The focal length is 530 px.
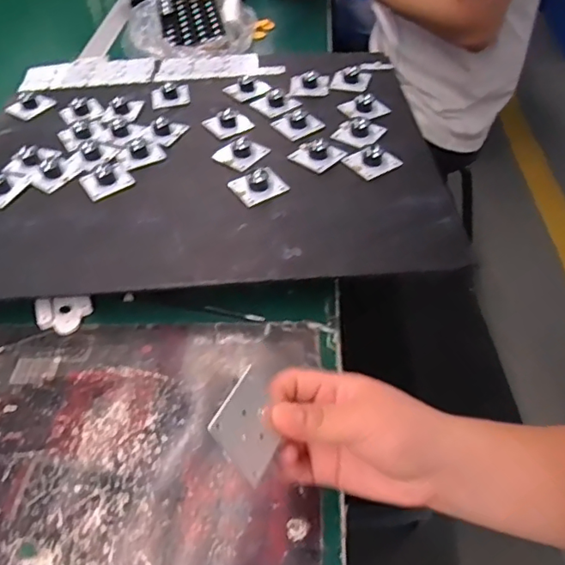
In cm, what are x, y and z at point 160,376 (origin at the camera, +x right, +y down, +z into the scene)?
(-9.6, 7.4, 41.6)

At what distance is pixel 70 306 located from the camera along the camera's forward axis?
463 mm

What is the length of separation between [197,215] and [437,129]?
0.672 meters

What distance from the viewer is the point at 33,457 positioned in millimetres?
375

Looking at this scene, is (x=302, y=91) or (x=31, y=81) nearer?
(x=302, y=91)

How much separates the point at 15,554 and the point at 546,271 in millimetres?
1463

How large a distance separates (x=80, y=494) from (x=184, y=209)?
25.5 cm

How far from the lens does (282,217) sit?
1.595ft

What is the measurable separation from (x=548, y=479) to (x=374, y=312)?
58.0 centimetres

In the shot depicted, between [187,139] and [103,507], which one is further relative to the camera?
[187,139]

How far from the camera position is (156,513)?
0.344m

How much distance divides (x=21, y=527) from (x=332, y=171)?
39.5cm

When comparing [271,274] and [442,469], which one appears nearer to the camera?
[442,469]

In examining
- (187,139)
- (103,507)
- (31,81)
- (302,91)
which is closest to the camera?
(103,507)

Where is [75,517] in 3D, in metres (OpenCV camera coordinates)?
(-0.135, 0.153, 0.345)

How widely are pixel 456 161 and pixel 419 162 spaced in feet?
2.370

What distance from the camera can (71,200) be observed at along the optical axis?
0.515m

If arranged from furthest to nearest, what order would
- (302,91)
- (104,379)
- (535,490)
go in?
(302,91) > (104,379) > (535,490)

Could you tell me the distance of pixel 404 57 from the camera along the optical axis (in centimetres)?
96.1

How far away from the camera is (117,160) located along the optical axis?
0.552m

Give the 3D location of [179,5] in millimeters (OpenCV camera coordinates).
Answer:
(-173, -468, 896)

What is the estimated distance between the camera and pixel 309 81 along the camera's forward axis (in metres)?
0.646

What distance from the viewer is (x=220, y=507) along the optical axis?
345 mm
